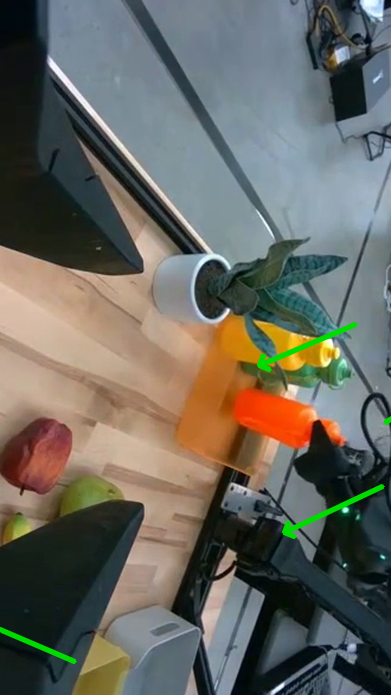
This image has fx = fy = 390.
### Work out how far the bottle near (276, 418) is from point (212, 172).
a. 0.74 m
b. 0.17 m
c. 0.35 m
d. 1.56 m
d

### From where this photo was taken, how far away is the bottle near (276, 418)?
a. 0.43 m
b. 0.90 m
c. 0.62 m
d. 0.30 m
c

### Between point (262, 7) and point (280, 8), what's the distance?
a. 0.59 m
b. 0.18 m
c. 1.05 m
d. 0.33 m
b

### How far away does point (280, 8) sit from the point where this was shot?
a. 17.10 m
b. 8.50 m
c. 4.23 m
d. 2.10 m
d

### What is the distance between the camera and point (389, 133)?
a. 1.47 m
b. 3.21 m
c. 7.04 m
b

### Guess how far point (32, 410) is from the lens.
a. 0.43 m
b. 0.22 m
a

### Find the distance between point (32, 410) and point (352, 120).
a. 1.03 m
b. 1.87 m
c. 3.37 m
c

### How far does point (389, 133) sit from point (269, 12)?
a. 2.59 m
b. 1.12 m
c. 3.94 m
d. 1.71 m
d

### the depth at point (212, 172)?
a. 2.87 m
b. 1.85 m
b

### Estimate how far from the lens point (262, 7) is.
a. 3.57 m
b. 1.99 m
b

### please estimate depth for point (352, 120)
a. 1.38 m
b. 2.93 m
b

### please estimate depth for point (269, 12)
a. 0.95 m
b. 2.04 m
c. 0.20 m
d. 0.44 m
b

